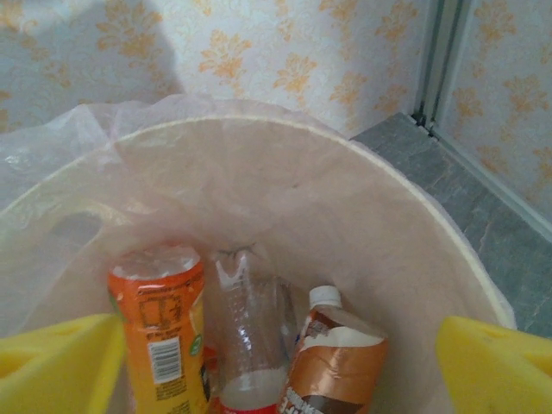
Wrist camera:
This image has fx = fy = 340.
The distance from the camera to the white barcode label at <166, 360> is 227 mm.
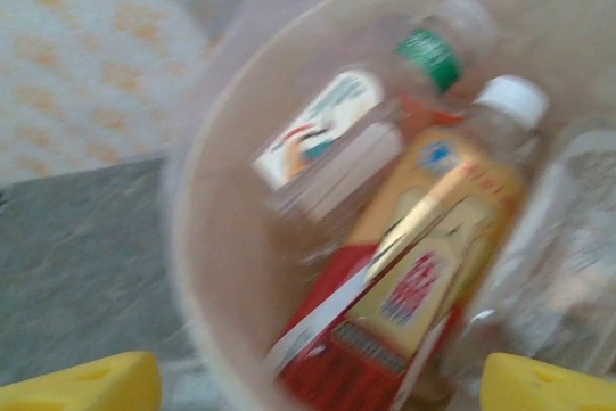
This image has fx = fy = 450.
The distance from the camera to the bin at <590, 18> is 233 mm.
